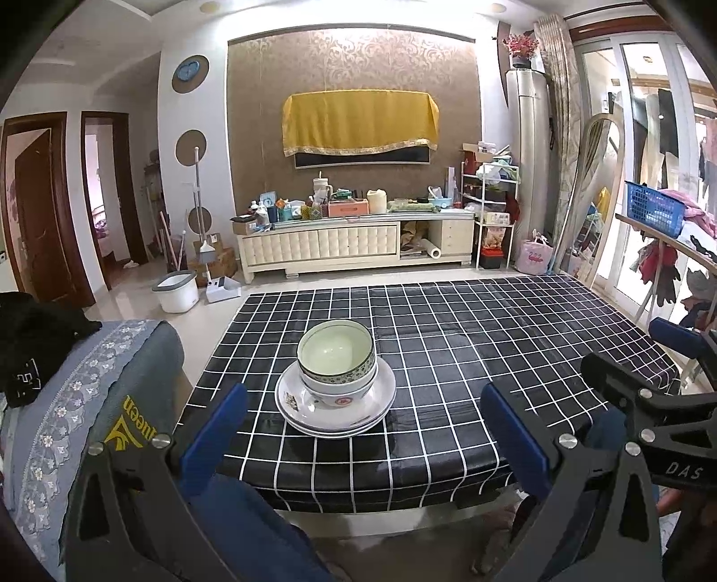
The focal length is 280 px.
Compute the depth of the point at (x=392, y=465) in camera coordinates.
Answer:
Maybe 31.6 cm.
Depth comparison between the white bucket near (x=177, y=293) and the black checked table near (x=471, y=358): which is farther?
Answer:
It would be the white bucket.
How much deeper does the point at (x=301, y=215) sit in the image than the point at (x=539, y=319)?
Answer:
About 118.9 cm.
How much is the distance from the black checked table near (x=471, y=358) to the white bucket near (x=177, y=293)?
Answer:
Estimated: 170.3 cm.
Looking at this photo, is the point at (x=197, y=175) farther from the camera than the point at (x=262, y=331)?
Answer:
Yes
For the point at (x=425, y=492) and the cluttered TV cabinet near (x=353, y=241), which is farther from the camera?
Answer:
The cluttered TV cabinet near (x=353, y=241), I'd say.
